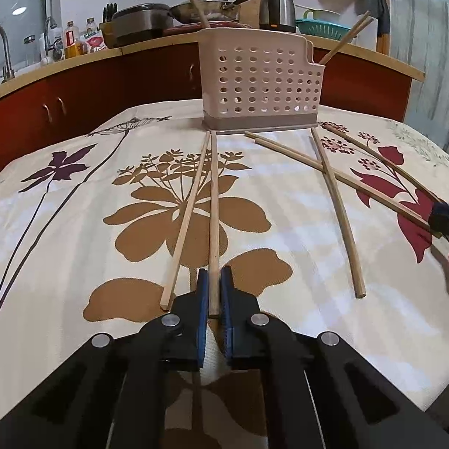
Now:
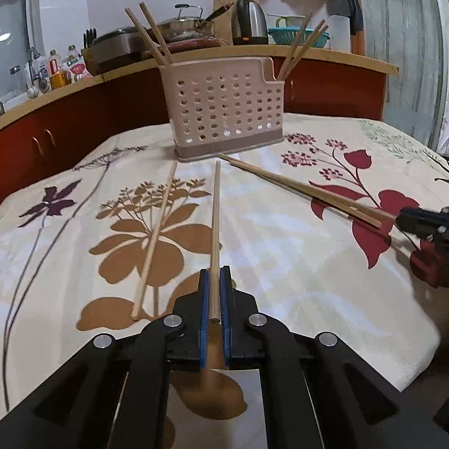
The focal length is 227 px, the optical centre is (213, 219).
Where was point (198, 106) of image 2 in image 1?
[238, 75]
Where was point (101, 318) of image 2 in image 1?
[116, 304]
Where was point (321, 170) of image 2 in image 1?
[360, 159]
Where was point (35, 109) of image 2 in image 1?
[49, 75]
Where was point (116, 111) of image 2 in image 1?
[132, 86]
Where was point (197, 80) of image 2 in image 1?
[240, 48]
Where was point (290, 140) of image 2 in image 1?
[324, 127]
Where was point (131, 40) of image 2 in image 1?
[153, 17]
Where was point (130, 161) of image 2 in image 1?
[152, 129]
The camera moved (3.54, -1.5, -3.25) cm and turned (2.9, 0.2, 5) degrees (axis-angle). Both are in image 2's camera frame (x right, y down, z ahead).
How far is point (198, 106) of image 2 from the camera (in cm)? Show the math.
Same point in image 1: (238, 75)
Lens distortion: too large to triangulate
Estimated depth ≈ 28.3 cm
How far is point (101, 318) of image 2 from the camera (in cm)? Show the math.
Same point in image 1: (116, 304)
Lens distortion: too large to triangulate
Estimated depth ≈ 14.9 cm
